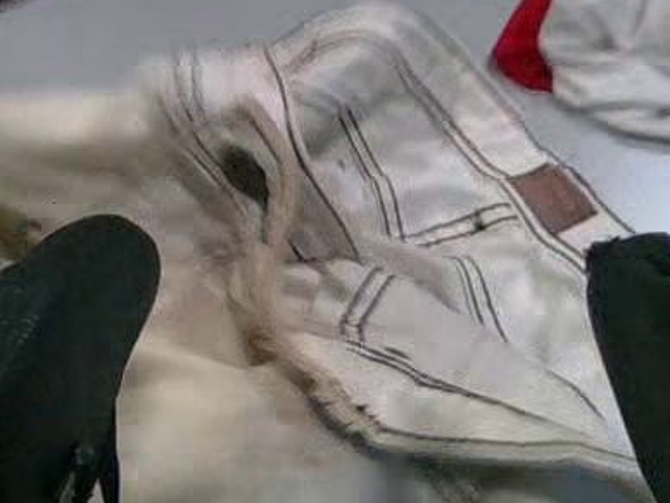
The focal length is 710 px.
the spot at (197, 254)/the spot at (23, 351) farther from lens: the spot at (197, 254)
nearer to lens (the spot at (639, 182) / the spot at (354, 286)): the spot at (354, 286)
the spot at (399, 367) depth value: 20.4 centimeters
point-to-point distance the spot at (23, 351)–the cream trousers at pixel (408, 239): 25.5 centimeters
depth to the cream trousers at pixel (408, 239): 31.1 centimeters
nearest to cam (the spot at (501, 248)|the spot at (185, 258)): the spot at (185, 258)
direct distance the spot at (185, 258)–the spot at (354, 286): 5.9 centimeters
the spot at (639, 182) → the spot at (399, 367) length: 17.8 centimeters
